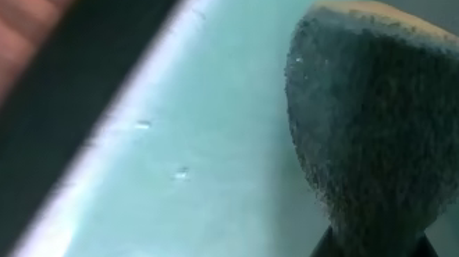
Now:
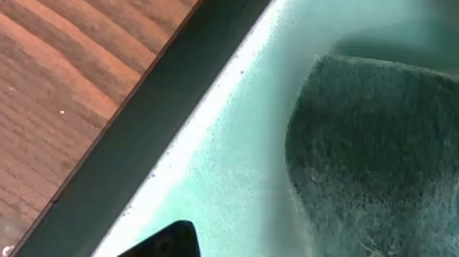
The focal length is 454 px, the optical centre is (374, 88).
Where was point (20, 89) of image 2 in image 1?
out of view
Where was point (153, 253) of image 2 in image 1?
on the gripper
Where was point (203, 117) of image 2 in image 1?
[155, 71]
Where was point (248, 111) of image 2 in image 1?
[210, 63]
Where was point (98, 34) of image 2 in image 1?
out of view
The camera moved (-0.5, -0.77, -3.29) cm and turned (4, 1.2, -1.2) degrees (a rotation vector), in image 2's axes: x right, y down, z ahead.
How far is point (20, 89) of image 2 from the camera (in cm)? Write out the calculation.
Match in image 1: out of view, so can't triangulate
Depth ≈ 15.9 cm
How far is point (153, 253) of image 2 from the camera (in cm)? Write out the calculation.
Match in image 1: it moves with the camera, so can't triangulate
Depth ≈ 7.7 cm
